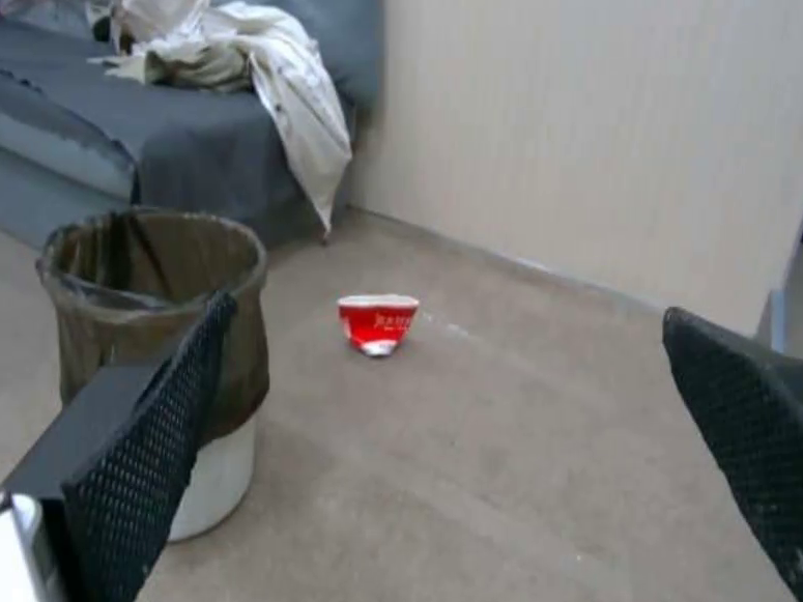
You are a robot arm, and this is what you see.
> How much length does the crushed red-and-white cup have in cm?
13.1
> Can you tell me whether the crushed red-and-white cup or the trash can is closer to the camera?
trash can
